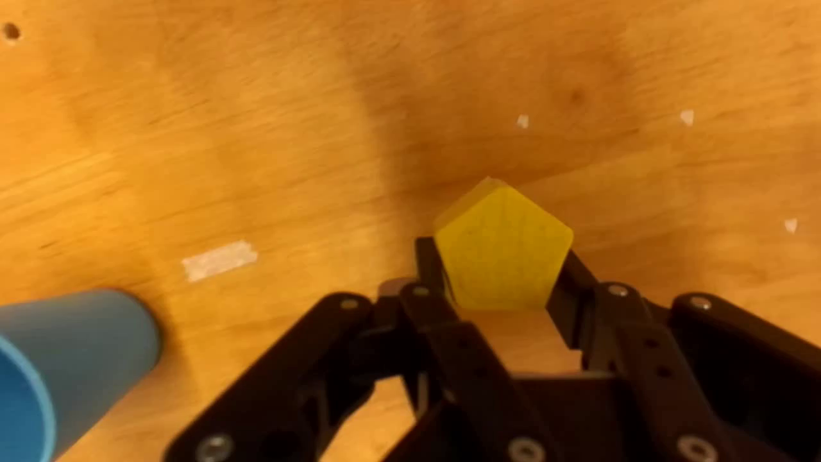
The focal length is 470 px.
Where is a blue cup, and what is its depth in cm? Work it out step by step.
Location: (83, 333)
Endpoints: (80, 292), (80, 436)
Span in pixels = 436 - 292 = 144 px
Physical span ≈ 6.7 cm
Distance from the camera = focal length · physical span / span in pixels = 470 · 6.7 / 144 = 21.9 cm
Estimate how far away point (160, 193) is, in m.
0.244
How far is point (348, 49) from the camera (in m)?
0.223
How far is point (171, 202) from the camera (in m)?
0.244
